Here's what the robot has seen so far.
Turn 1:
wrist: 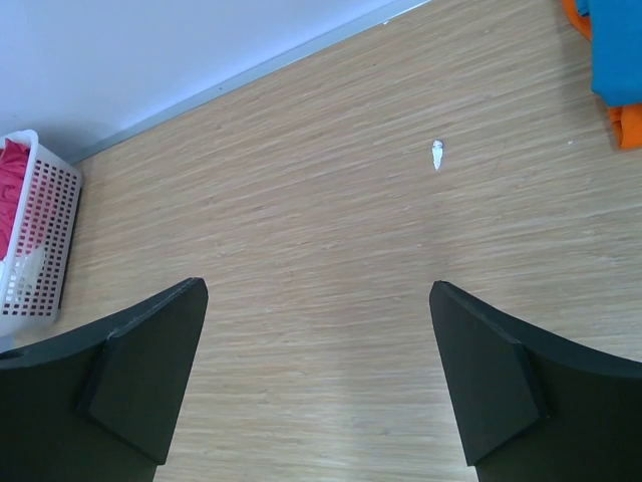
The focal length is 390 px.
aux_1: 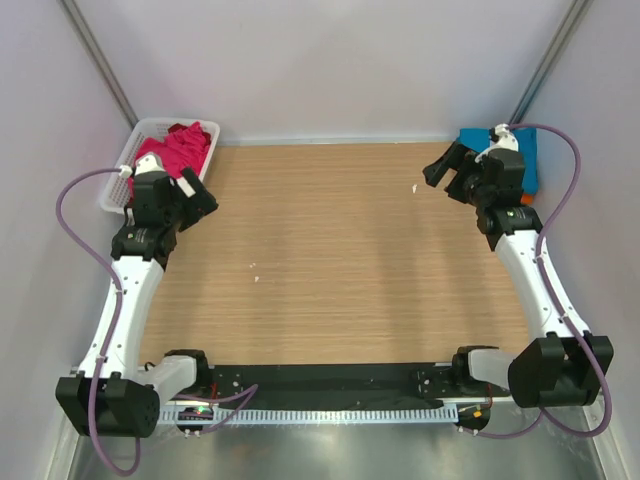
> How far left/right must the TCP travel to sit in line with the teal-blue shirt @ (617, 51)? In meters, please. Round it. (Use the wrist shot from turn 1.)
right: 0.21 metres
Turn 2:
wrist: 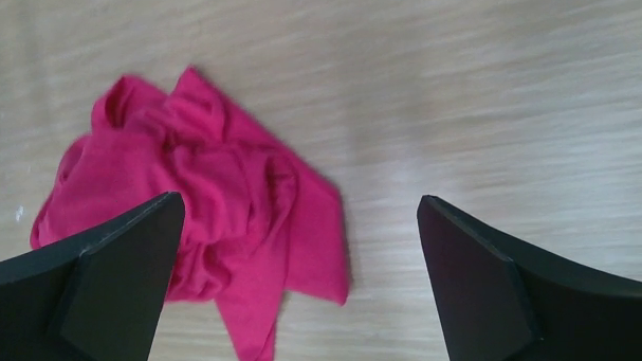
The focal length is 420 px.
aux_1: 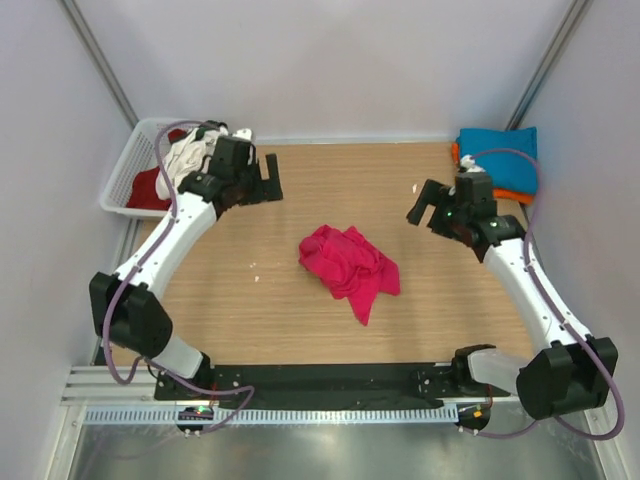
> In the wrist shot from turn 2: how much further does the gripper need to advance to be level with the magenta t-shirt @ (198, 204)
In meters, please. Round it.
0.09 metres
